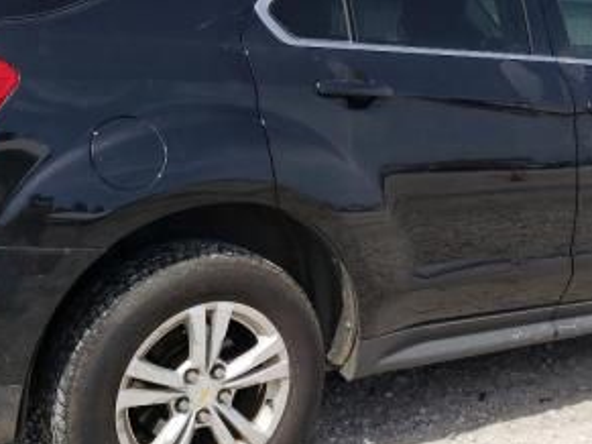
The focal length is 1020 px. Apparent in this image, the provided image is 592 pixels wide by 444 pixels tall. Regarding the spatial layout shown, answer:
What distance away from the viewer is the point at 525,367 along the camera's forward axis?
419cm

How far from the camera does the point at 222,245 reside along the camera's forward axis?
2.80m

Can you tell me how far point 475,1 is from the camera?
10.8ft

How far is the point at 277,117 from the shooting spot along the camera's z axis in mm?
2758

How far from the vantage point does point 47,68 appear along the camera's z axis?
8.07ft

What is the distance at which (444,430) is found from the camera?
3588 mm

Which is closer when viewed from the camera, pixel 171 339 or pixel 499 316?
pixel 171 339

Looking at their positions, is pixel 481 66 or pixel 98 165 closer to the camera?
pixel 98 165

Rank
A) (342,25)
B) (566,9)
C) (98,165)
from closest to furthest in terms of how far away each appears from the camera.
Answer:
(98,165), (342,25), (566,9)

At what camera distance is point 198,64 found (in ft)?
8.73

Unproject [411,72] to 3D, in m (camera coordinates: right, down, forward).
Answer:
(0.35, -0.45, 3.03)

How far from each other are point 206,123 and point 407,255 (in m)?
0.80

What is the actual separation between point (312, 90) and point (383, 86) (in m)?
0.24

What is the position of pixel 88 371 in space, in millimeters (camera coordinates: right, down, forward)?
(-522, 376, 2592)

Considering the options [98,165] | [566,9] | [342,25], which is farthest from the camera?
[566,9]

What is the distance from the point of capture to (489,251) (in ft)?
10.6

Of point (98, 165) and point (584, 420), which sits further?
point (584, 420)

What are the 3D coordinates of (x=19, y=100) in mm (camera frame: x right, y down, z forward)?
(-654, -287, 2420)

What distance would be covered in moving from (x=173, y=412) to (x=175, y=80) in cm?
90

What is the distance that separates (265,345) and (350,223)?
423 millimetres

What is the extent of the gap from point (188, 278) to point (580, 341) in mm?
2463

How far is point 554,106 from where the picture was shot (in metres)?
3.32

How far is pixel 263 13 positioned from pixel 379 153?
52cm
